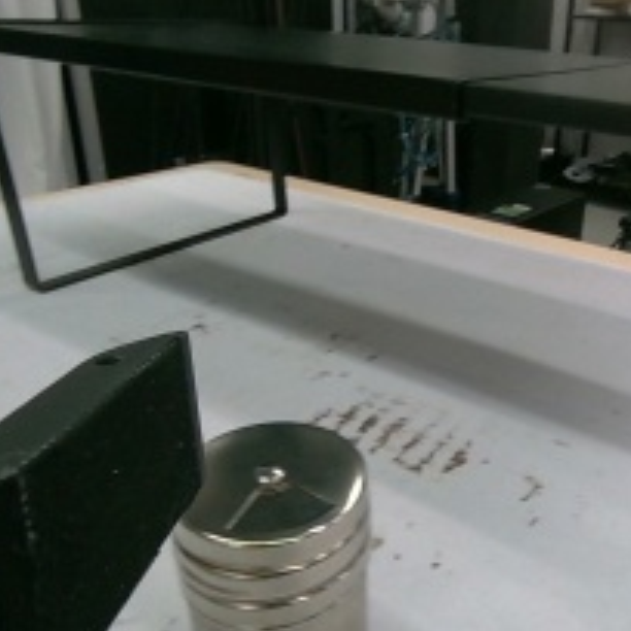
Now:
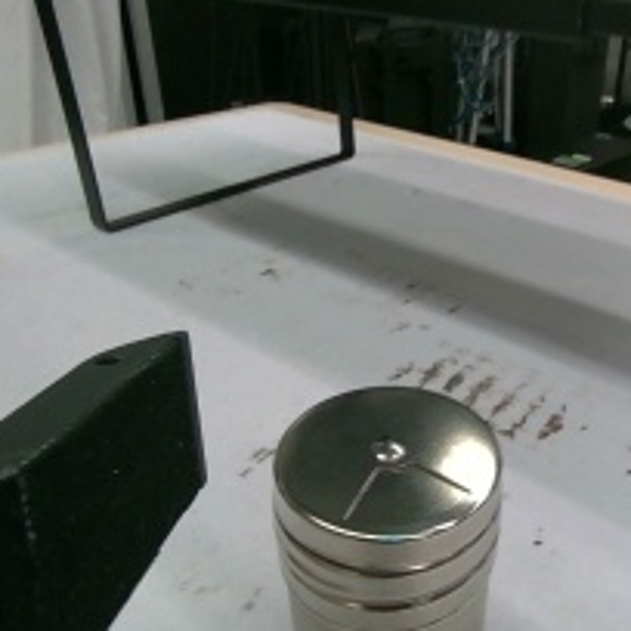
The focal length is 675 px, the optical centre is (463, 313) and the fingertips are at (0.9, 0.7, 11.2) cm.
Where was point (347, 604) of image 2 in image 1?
[234, 605]
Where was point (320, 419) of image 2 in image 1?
[212, 450]
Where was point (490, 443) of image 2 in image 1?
[357, 463]
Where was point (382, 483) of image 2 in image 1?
[262, 500]
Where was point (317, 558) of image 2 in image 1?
[207, 567]
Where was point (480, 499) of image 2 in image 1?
[346, 508]
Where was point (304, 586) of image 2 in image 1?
[199, 595]
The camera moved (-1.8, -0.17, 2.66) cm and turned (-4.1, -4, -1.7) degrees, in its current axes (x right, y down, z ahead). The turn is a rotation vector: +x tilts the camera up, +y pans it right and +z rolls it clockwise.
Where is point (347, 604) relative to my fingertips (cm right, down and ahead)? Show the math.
Match in image 1: (234, 605)
Lens distortion: small
Without the rotation = (234, 605) rotated by (4.1, 4, 1.7) degrees = (283, 538)
Parallax in y = 538 - 604 = -66 px
Pixels from centre = 538 - 313 = 225 px
Depth = (focal length * move down - pixels from centre * move ahead) / parallax = (675 * (-0.17) - 225 * 2.66) / (-66) = (-114.75 - 598.5) / (-66) = -713.25 / (-66) = 10.8 cm
Right of the camera = (x - centre x) * depth / focal length = (347 - 463) * 10.8 / 675 = -1.9 cm
Down from the camera = (y - centre y) * depth / focal length = (604 - 313) * 10.8 / 675 = 4.7 cm
From the fingertips = (right, down, depth) - fingertips = (-1.9, 4.7, 10.8) - (0.9, 0.7, 11.2) = (-2.8, 4.0, -0.4) cm
If I closed now, would that point be between the fingertips? no
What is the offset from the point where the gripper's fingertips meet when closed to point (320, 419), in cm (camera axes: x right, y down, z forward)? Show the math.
Match in image 1: (212, 450)
Lens distortion: small
Without the rotation = (212, 450) rotated by (4.1, 4, 1.7) degrees = (264, 391)
Parallax in x = 264 - 320 = -56 px
Pixels from centre = 264 - 463 = -199 px
Depth = (focal length * move right - pixels from centre * move ahead) / parallax = (675 * (-1.8) - (-199) * 2.66) / (-56) = (-1215 - (-529.34)) / (-56) = -685.66 / (-56) = 12.2 cm
Right of the camera = (x - centre x) * depth / focal length = (320 - 463) * 12.2 / 675 = -2.6 cm
Down from the camera = (y - centre y) * depth / focal length = (419 - 313) * 12.2 / 675 = 1.9 cm
From the fingertips = (right, down, depth) - fingertips = (-2.6, 1.9, 12.2) - (0.9, 0.7, 11.2) = (-3.5, 1.2, 1.0) cm
If I closed now, would that point be between the fingertips? maybe
